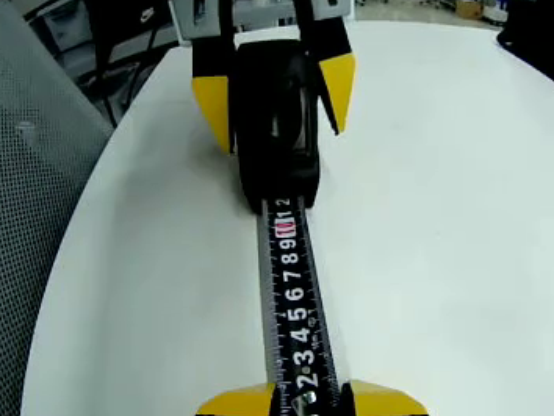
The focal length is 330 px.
[request] What's the straight distance from the case at (x=271, y=133) over to the blade at (x=290, y=299)?
[reply] 3.2 inches
[request] Distance of the case at (x=271, y=133) from the lens?
[reply] 6.4 inches
[request] What's the length of the vector from the surface at (x=406, y=177) to the surface at (x=404, y=14)?
[reply] 154.7 inches
[request] Guess how far the blade at (x=290, y=299) is from the lens.
[reply] 5.7 inches
[request] What distance is there between the surface at (x=28, y=252) and the surface at (x=366, y=290)?
[reply] 9.2 inches
[request] Which object, the surface at (x=406, y=177) or the surface at (x=50, y=358), has more distance to the camera?
[reply] The surface at (x=406, y=177)
[request] What's the camera's distance to the surface at (x=404, y=14)?
[reply] 124.3 inches
[request] What's the depth of the surface at (x=188, y=58) in this frame?
[reply] 17.5 inches
